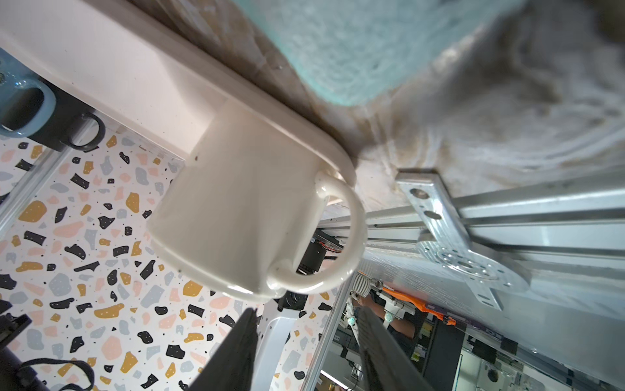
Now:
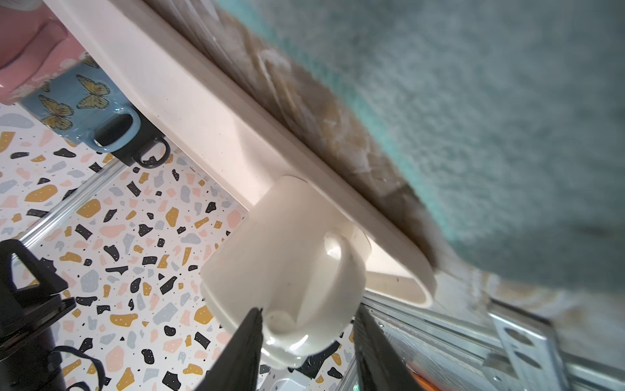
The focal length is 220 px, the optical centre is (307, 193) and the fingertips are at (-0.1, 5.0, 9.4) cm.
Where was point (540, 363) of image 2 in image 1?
[439, 213]
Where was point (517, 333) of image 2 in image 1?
[417, 190]
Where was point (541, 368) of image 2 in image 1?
[441, 217]
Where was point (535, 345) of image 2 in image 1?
[430, 196]
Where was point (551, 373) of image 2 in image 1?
[448, 218]
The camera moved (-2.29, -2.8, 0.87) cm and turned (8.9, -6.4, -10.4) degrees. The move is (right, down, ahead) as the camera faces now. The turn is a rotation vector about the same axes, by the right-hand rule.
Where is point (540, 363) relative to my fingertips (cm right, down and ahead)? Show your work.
Same point in image 1: (439, 213)
Lens distortion: small, but non-square pixels can throw off triangulation
Estimated depth ≈ 9.4 cm
Right of the camera ≈ 10.0 cm
Down from the camera ≈ 6.8 cm
Offset = (right, down, depth) − fingertips = (10.0, 6.8, 9.4) − (-0.1, 5.0, 9.4) = (10.1, 1.8, 0.0) cm
Would the fingertips close on that exact spot? no
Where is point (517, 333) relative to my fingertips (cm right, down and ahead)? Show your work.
Same point in image 1: (417, 190)
Lens distortion: small, but non-square pixels can throw off triangulation
Estimated depth ≈ 9.0 cm
Right of the camera ≈ 8.6 cm
Down from the camera ≈ 5.4 cm
Offset = (right, down, depth) − fingertips = (8.6, 5.4, 9.0) − (-0.1, 5.0, 9.4) = (8.7, 0.4, -0.4) cm
Would the fingertips close on that exact spot? no
